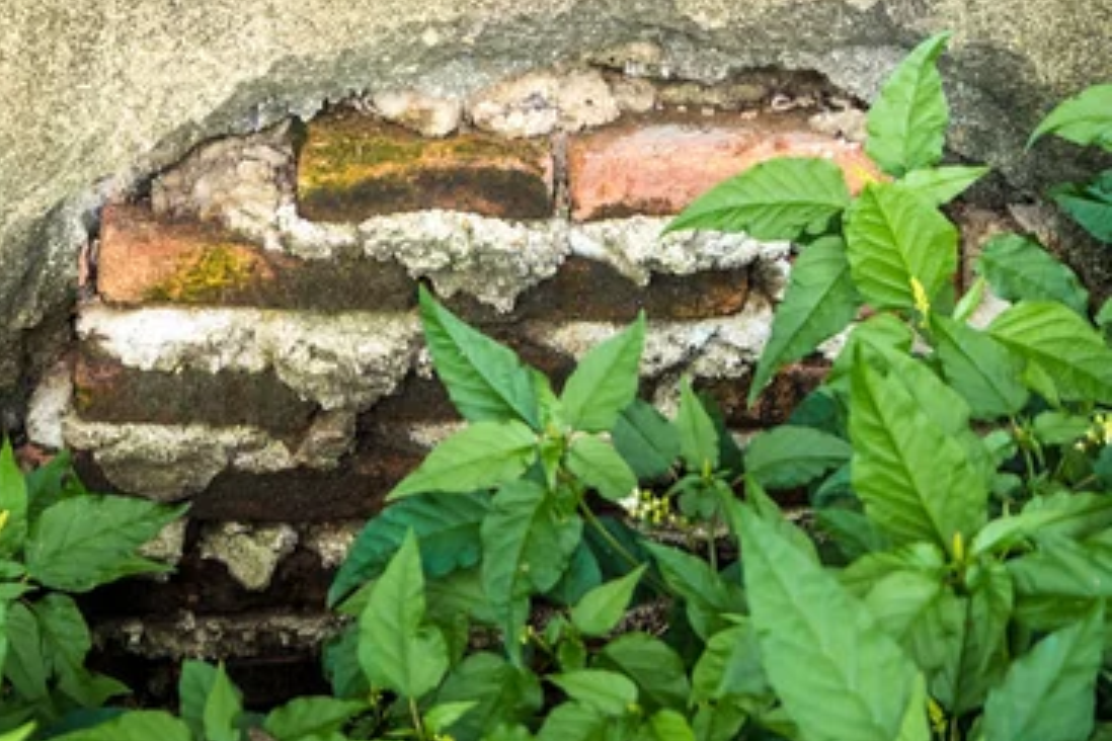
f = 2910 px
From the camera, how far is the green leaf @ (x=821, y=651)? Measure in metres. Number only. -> 1.36
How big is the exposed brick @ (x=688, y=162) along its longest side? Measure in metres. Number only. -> 0.18
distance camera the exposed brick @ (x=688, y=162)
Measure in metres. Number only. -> 1.79
